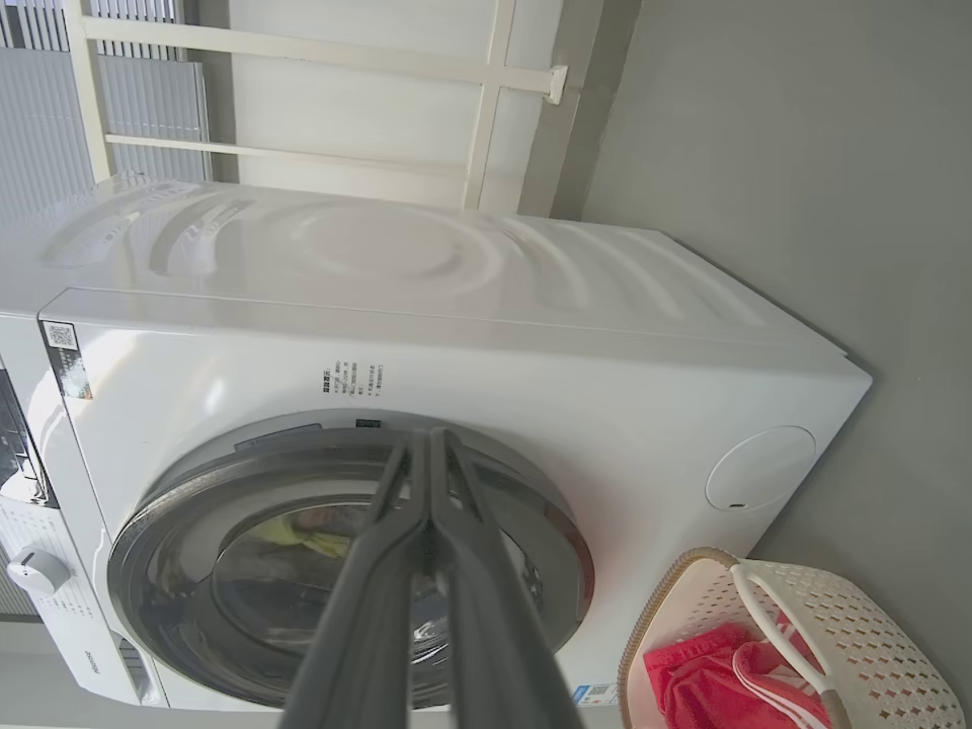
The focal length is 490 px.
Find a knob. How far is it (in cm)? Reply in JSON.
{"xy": [37, 573], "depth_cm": 46.0}
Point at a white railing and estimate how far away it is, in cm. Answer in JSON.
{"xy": [492, 74], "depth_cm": 92.0}
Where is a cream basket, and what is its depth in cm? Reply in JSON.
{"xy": [884, 692], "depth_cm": 31.1}
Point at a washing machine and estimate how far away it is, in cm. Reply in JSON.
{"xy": [191, 345], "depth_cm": 34.8}
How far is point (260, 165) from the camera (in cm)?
102.7
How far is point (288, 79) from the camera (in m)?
0.951
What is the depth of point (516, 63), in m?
0.992
